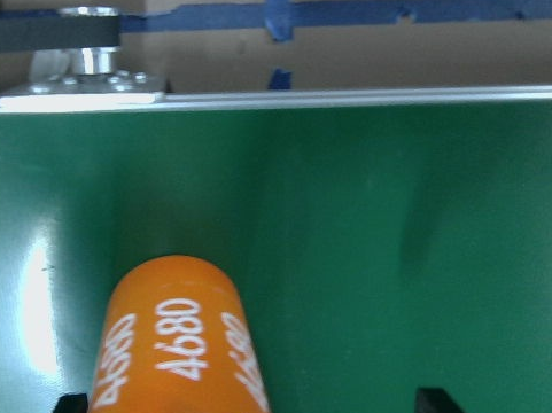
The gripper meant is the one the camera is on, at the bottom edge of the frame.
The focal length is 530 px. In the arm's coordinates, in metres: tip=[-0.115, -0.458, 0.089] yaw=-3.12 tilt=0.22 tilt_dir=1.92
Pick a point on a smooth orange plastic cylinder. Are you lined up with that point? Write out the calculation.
Smooth orange plastic cylinder: at (178, 410)
Spot straight below the gripper: (235, 347)
Gap right in the picture ≈ -0.020 m
Gap up in the picture ≈ 0.027 m, after correcting for the viewing angle (in raw pixels, the point is below the landing spot)
Picture right, in the arm's axes = (cos(yaw), sin(yaw)) = (cos(-3.12), sin(-3.12)) = (-1.000, -0.022)
Picture up, in the arm's axes = (-sin(yaw), cos(yaw)) = (0.022, -1.000)
Move = gap right × picture right + gap up × picture up = -0.020 × (-1.000, -0.022) + 0.027 × (0.022, -1.000) = (0.021, -0.027) m
New position = tip + move = (-0.115, -0.458) + (0.021, -0.027) = (-0.094, -0.485) m
Distance to move = √(0.021² + (-0.027)²) = 0.034 m
Lined up (within 0.02 m)? 0.034 ≥ 0.02, so no
